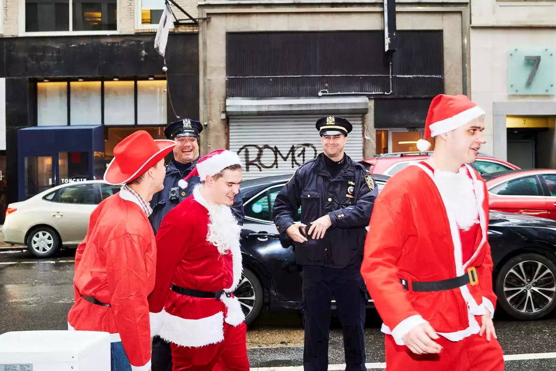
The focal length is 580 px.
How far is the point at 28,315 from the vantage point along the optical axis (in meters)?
7.15

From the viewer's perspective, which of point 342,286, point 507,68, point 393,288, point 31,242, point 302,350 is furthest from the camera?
point 507,68

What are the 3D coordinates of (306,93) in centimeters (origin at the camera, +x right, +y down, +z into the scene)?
(88, -289, 1805)

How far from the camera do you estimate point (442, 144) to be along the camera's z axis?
273 cm

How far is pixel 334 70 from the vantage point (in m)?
18.1

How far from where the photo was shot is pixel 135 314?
2.57 meters

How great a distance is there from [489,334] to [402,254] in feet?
1.74

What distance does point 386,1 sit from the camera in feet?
58.2

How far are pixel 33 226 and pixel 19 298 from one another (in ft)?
14.9

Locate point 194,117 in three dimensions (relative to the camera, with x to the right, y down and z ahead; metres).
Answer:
(-2.65, -2.16, 18.32)

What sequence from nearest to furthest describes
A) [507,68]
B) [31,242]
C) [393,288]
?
[393,288] < [31,242] < [507,68]

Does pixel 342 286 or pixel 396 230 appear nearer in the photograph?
pixel 396 230

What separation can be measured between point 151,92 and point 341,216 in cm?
1553

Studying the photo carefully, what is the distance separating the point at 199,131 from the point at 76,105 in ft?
48.9

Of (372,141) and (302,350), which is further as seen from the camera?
(372,141)

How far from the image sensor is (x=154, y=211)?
4.60 meters

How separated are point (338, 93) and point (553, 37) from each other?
6874 millimetres

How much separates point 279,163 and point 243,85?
270 centimetres

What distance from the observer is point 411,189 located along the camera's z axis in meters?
2.57

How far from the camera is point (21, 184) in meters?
18.2

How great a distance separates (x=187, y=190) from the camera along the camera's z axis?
453 centimetres

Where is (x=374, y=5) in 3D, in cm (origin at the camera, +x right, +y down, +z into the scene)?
(302, -561, 1802)

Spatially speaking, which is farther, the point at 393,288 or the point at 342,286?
the point at 342,286
